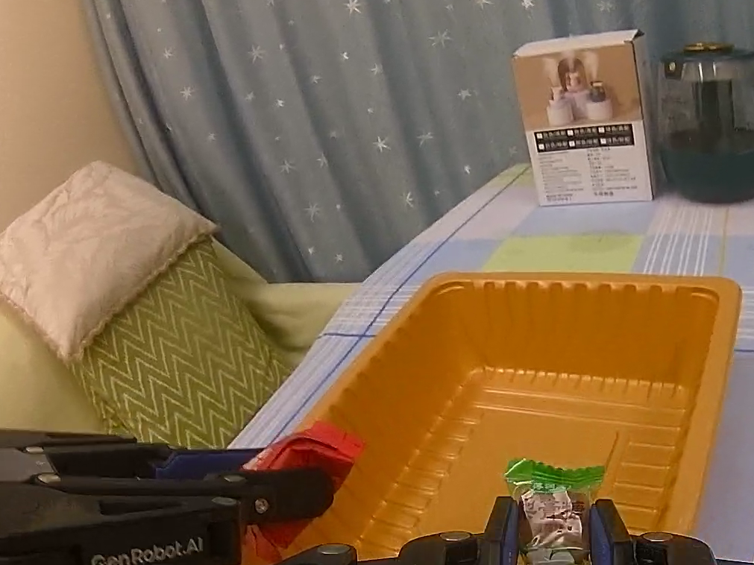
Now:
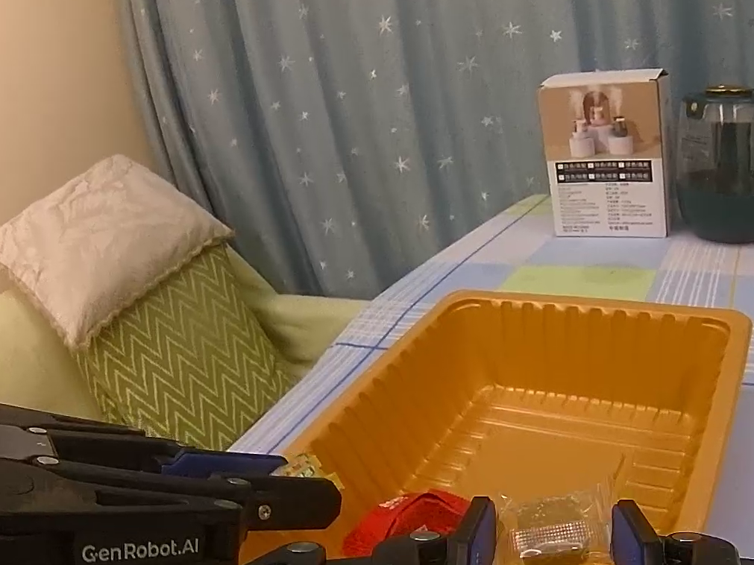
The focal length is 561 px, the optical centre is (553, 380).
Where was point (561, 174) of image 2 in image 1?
[540, 143]
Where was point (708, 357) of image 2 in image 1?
[699, 327]
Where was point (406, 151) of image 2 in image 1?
[385, 130]
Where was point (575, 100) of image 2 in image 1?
[549, 67]
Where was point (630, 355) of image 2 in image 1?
[618, 330]
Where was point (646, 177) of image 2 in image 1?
[628, 141]
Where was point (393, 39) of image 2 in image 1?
[362, 19]
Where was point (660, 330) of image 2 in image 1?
[647, 302]
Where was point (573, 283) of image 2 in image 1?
[559, 254]
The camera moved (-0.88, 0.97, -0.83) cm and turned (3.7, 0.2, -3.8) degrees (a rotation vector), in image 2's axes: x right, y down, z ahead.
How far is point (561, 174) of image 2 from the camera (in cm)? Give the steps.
Match in image 1: (540, 143)
Lens distortion: too large to triangulate
Depth by eye ≈ 60.8 cm
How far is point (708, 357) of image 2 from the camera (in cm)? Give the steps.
Match in image 1: (699, 327)
Lens distortion: small
Without the rotation = (699, 327) rotated by (-3.7, -0.2, 3.8) degrees = (698, 373)
Parallax in y = 373 − 357 = 16 px
Pixels from centre = 373 − 380 = -7 px
Depth = (focal length × move down − pixels from centre × move ahead) ÷ parallax = (561 × 0.97 − (-7) × (-0.83)) ÷ 16 = (544.17 − 5.81) ÷ 16 = 538.36 ÷ 16 = 33.6 cm
